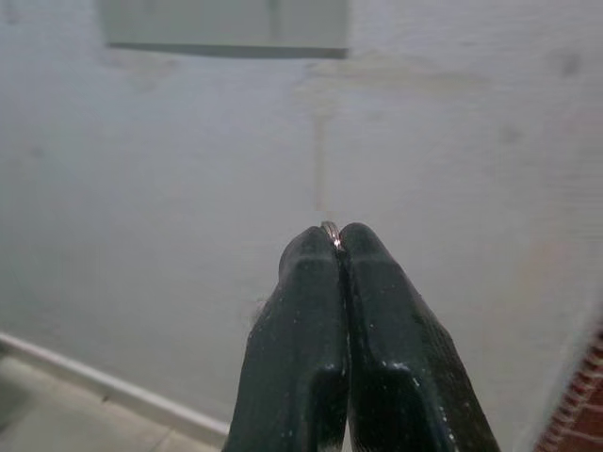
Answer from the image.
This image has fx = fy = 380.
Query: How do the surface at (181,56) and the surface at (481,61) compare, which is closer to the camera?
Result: The surface at (481,61).
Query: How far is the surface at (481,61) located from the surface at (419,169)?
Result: About 11.5 centimeters.
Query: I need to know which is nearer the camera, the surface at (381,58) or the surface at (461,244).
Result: The surface at (381,58).
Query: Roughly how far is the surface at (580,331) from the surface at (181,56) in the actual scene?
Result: About 54.8 centimeters.
